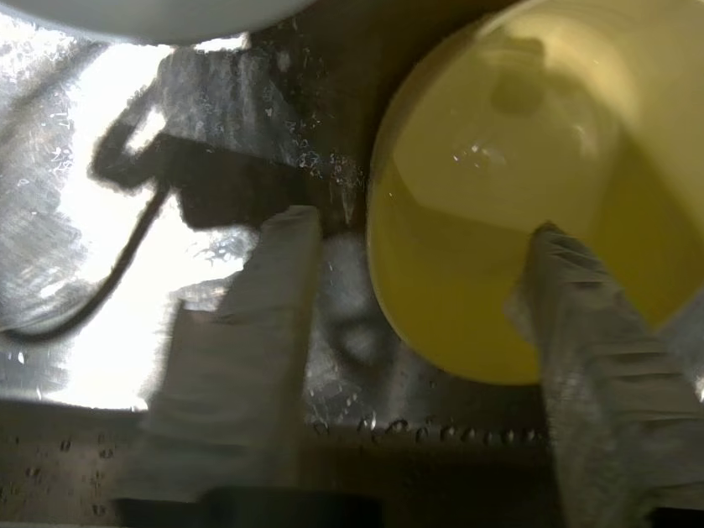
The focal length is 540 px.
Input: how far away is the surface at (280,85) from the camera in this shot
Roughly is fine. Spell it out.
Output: sixteen centimetres
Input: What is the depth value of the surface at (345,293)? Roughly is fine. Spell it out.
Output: nineteen centimetres
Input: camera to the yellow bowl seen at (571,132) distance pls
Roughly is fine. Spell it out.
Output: eighteen centimetres
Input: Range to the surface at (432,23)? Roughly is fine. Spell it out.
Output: sixteen centimetres
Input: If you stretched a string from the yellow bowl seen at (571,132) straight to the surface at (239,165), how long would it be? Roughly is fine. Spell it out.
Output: eleven centimetres
